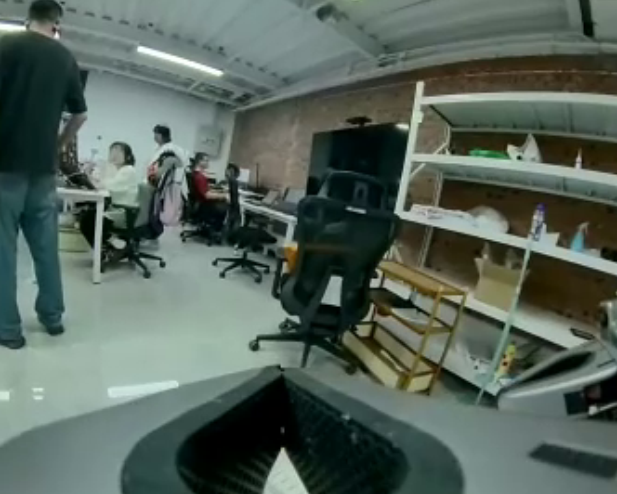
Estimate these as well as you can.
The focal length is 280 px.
Prompt: Would you say point 428,56 lies more than 1.5 meters from where the camera is?
Response: yes

Prompt: Of point 487,223 and point 435,190, which lies nearer to the camera? Tell me briefly.
Response: I'd say point 487,223.

Prompt: Depth-wise, how much farther is point 149,288 than point 381,374? Tell me briefly.
Response: by 0.55 meters

Prompt: depth from camera for point 56,234
Tell me briefly.
Response: I'd say 1.12 meters.

Prompt: Say the depth of point 181,299. Tell me briefly.
Response: Looks like 2.08 meters.

Prompt: What's the length of the vector from point 149,288 to point 435,190? Tell me briefly.
Response: The distance is about 2.59 meters.

